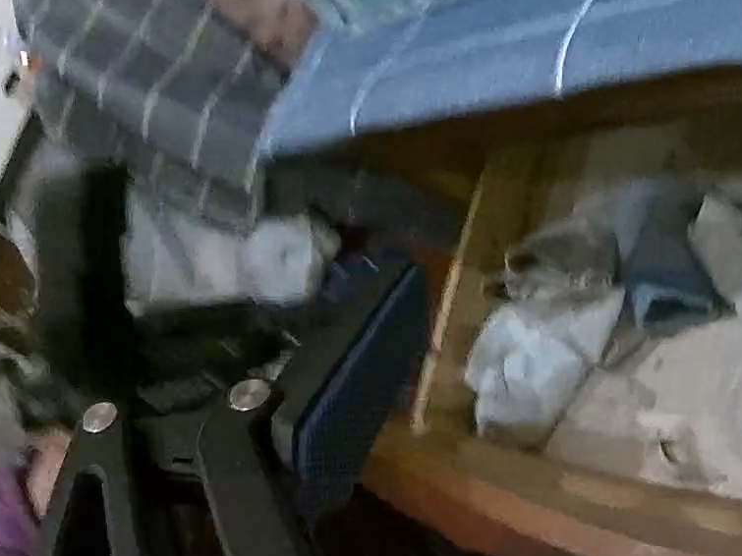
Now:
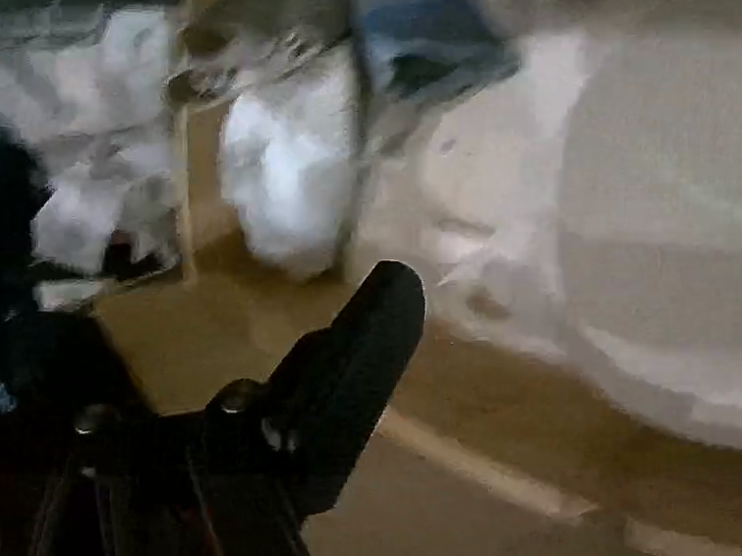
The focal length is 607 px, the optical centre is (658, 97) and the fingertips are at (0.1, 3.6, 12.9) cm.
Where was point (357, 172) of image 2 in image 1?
[583, 378]
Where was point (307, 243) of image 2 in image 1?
[533, 419]
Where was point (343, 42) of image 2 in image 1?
[619, 284]
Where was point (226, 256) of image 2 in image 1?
[455, 418]
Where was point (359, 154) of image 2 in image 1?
[599, 362]
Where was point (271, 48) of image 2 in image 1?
[571, 276]
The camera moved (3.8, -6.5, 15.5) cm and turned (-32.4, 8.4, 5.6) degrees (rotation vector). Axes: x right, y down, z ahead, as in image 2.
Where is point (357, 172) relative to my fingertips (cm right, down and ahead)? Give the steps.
Same point in image 1: (583, 378)
Lens distortion: too large to triangulate
Estimated depth ≈ 23.9 cm
Right of the camera ≈ -13.1 cm
Down from the camera ≈ 3.3 cm
Offset = (right, down, depth) - fingertips = (-13.1, 3.3, 23.9) - (0.1, 3.6, 12.9) = (-13.2, -0.3, 11.0) cm
Is that point where the fingertips would close? no
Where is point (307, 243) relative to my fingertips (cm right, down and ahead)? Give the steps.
Same point in image 1: (533, 419)
Lens distortion: too large to triangulate
Estimated depth ≈ 24.3 cm
Right of the camera ≈ -16.4 cm
Down from the camera ≈ 6.8 cm
Offset = (right, down, depth) - fingertips = (-16.4, 6.8, 24.3) - (0.1, 3.6, 12.9) = (-16.5, 3.2, 11.4) cm
Is that point where the fingertips would close? no
